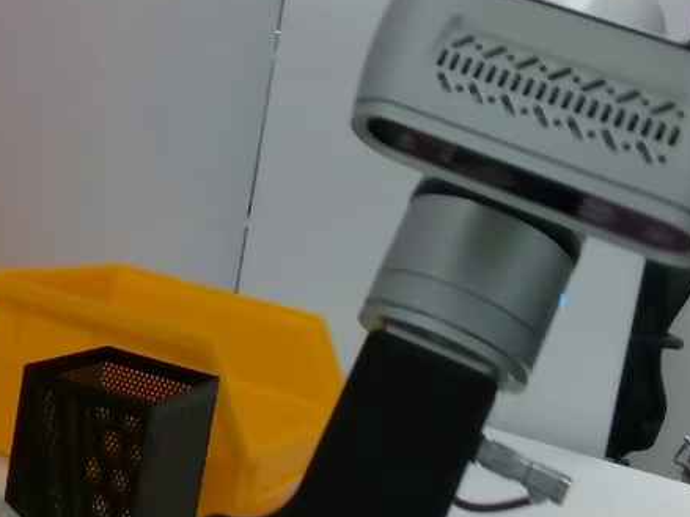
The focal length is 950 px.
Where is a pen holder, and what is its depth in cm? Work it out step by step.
Position in the image: (109, 502)
Endpoints: (9, 469), (198, 502)
Size in pixels = sqrt((198 - 9)^2 + (502 - 469)^2) = 192 px
Real size ≈ 9.7 cm
Distance from the camera = focal length * real size / size in pixels = 950 * 9.7 / 192 = 48.0 cm
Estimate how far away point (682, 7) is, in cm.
85.8
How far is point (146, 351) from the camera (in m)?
0.57
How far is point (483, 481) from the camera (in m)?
0.75
